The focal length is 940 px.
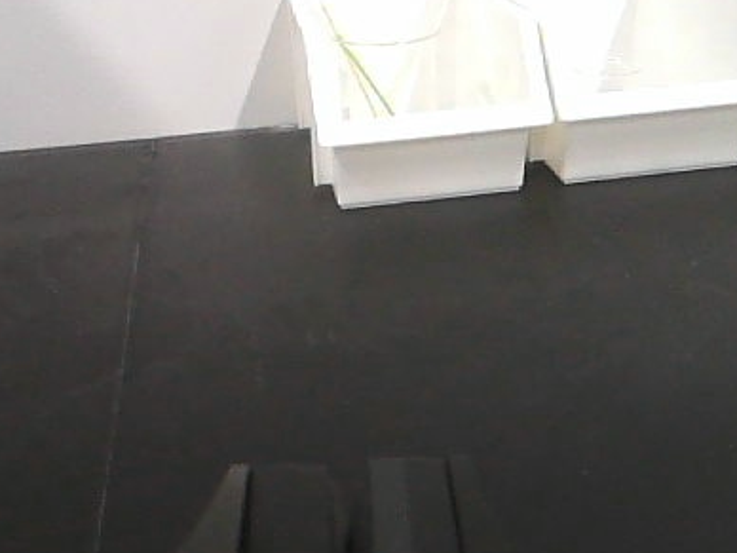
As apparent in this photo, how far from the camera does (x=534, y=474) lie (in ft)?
1.28

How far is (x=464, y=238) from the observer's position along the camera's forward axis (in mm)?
596

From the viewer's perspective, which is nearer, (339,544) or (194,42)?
(339,544)

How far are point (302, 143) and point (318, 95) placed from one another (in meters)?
0.17

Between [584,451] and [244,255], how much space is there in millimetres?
271

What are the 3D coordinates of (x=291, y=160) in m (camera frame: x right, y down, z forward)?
(-0.061, -0.092, 0.741)

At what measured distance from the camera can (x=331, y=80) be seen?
0.61m

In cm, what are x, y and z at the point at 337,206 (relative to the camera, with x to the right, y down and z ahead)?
(-2.2, -4.9, 65.3)

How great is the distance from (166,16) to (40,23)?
0.10 metres

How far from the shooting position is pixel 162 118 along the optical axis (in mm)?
813

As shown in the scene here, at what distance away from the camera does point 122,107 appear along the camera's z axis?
2.637ft

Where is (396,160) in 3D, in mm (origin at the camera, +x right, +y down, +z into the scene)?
(18, -78, 629)

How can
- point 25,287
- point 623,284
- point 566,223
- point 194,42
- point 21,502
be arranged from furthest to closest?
point 194,42
point 566,223
point 25,287
point 623,284
point 21,502

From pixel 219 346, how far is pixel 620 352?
206 mm

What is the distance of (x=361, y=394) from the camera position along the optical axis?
0.45 metres

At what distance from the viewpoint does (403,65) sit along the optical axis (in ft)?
2.65

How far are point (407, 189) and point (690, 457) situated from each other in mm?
303

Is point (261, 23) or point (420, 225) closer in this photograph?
point (420, 225)

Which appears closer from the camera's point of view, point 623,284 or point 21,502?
point 21,502

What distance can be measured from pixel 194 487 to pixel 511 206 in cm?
32.7

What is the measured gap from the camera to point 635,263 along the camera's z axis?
553 mm

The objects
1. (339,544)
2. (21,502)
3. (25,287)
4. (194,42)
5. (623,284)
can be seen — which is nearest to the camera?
(339,544)

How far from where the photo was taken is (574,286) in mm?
533
